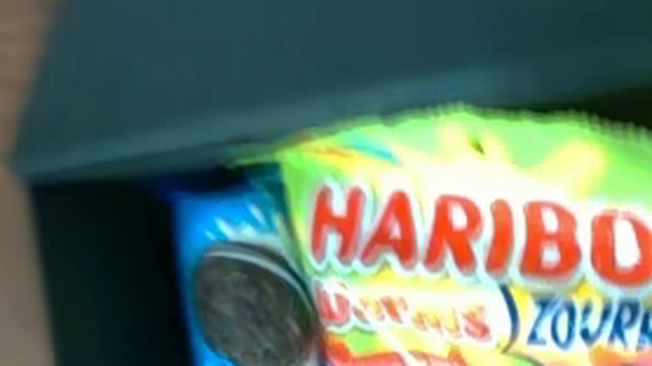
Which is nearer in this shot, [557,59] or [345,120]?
[557,59]

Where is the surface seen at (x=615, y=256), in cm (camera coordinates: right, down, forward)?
(7.5, 1.9, 18.7)

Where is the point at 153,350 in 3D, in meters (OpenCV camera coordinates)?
(-0.055, 0.055, 0.257)

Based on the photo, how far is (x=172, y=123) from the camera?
21.6 centimetres

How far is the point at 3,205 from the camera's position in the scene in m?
0.362

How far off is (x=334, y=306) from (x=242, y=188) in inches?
1.85

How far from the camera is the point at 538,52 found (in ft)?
0.539

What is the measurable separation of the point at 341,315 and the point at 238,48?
3.29 inches

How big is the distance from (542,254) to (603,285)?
0.059 feet

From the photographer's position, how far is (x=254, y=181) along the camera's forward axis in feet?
0.811

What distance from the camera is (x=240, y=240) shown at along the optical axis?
0.805 ft

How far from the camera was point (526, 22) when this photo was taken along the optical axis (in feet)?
0.553

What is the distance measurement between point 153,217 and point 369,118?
103 mm

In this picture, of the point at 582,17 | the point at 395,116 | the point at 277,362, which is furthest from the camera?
the point at 277,362

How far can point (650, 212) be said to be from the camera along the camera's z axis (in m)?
0.179

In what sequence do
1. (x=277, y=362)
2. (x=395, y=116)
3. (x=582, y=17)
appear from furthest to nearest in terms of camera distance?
(x=277, y=362) > (x=395, y=116) > (x=582, y=17)

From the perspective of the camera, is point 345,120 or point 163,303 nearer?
point 345,120

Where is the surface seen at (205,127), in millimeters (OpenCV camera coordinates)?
(-30, -14, 210)

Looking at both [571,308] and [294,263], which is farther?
[294,263]

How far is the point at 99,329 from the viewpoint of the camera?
24.7 centimetres

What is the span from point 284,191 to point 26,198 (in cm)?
7.3

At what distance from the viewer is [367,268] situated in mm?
226

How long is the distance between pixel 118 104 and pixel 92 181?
2.8cm
